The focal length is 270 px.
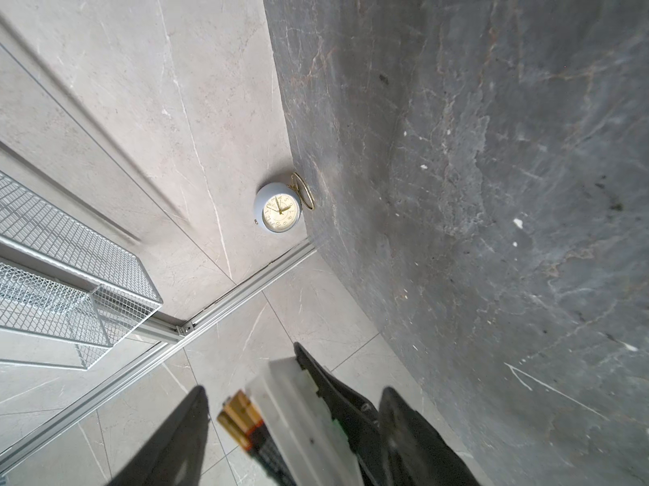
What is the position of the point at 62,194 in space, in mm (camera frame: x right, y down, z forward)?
(-316, -55, 293)

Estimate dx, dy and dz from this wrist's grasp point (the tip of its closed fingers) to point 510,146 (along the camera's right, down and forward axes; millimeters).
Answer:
(107, -98, 59)

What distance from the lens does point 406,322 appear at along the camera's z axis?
0.43 meters

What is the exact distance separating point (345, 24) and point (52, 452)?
999mm

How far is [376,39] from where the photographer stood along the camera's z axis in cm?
18.3

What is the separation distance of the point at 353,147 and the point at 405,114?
0.279 feet

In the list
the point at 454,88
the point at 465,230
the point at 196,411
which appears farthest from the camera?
the point at 465,230

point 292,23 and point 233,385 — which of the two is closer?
point 292,23

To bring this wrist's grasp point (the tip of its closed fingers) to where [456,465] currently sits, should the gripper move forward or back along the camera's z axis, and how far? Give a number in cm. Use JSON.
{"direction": "back", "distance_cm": 3.0}

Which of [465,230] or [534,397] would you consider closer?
[465,230]

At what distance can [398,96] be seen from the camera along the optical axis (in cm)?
19.5

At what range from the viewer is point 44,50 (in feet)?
0.69

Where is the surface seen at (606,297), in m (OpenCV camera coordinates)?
(0.143, 0.026, 0.158)

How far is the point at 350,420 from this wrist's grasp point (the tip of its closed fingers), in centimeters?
6.5

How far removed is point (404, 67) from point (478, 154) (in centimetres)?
6.8

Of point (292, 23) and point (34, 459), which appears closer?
point (292, 23)

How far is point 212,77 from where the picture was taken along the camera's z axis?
0.32 metres

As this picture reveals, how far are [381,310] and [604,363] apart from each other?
33.3cm

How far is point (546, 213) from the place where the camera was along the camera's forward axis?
6.21 inches

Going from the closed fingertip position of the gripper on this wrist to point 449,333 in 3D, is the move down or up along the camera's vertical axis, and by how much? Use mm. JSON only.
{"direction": "down", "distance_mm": 46}

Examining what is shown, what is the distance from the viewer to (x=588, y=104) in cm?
12.0

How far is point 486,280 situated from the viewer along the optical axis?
227mm

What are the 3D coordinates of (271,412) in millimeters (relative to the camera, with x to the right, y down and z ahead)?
(-15, 44, 73)

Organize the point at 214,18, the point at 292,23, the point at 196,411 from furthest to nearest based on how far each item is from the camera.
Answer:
the point at 214,18 > the point at 292,23 > the point at 196,411

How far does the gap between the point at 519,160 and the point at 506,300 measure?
0.11 m

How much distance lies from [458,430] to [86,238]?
0.65m

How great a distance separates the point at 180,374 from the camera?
662 mm
